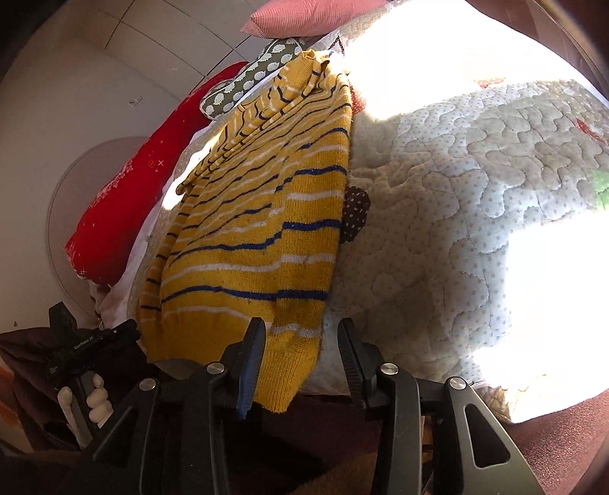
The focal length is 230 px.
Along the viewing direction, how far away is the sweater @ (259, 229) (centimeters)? 18.4 centimetres
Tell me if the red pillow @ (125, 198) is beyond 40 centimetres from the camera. Yes
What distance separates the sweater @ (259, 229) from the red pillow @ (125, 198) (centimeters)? 79.8 centimetres
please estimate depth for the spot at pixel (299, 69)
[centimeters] 24.8 centimetres
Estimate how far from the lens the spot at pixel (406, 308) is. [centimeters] 10.6 centimetres
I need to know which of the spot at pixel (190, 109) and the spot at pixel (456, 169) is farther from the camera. The spot at pixel (190, 109)
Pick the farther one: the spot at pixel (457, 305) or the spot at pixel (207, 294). The spot at pixel (207, 294)
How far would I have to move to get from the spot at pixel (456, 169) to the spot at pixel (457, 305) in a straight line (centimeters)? 7.6 centimetres
